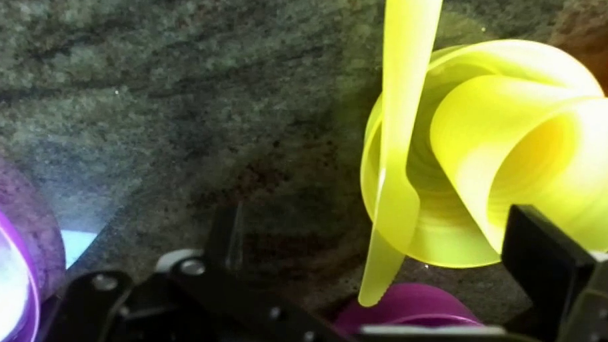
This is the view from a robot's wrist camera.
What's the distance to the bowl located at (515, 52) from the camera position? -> 9.0 inches
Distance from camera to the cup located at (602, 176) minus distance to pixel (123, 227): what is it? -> -3.2 inches
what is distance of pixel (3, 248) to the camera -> 11.2 inches
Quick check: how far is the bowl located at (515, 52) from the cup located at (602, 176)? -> 2.6 inches
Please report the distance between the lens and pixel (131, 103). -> 10.2 inches
